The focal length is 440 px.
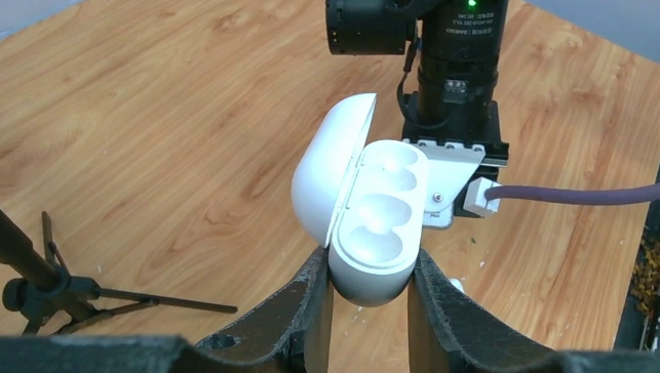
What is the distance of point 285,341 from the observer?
0.248 feet

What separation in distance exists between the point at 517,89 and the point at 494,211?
1.217ft

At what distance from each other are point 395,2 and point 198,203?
256 millimetres

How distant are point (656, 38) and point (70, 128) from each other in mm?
816

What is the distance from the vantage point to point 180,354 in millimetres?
37

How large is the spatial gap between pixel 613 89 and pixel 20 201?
0.702m

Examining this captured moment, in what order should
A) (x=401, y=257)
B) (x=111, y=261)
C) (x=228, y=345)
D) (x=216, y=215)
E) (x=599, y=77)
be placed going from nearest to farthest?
(x=228, y=345) → (x=401, y=257) → (x=111, y=261) → (x=216, y=215) → (x=599, y=77)

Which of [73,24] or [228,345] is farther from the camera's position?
[73,24]

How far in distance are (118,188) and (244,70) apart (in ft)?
0.652

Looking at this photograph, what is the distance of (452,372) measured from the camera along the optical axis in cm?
6.7

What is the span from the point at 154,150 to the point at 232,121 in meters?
0.083

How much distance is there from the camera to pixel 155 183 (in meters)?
0.437

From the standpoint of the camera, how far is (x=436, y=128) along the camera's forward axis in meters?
0.327

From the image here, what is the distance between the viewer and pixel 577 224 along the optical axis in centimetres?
44.4

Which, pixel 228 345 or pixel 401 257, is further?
pixel 401 257

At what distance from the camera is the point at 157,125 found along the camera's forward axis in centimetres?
47.9

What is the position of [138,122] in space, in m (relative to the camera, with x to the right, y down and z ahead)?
(-0.195, -0.065, 0.479)

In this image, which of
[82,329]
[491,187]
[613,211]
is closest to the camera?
[491,187]

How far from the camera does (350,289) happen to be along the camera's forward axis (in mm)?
117

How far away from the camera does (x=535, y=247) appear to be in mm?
425

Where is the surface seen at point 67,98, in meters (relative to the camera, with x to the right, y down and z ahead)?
(-0.270, -0.090, 0.490)

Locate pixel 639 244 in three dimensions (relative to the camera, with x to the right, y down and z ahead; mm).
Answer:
(330, 61, 436)

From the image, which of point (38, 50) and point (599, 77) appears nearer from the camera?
point (38, 50)
